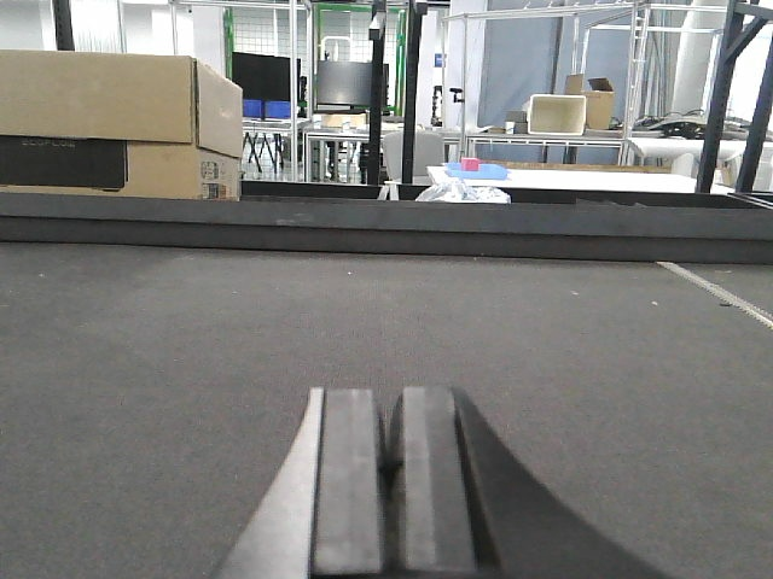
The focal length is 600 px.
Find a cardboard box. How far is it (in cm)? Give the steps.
Position in the image: (135, 126)
Endpoints: (117, 194), (122, 54)
Size in the image = sqrt((122 - 117)^2 + (194 - 54)^2) = 140 px
Physical size: about 20.9 cm
Depth = focal length * physical size / size in the image = 600 * 20.9 / 140 = 89.6 cm
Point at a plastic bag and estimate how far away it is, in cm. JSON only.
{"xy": [452, 192], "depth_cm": 162.6}
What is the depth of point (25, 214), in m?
0.93
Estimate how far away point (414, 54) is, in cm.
177.3
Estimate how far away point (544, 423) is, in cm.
46.5
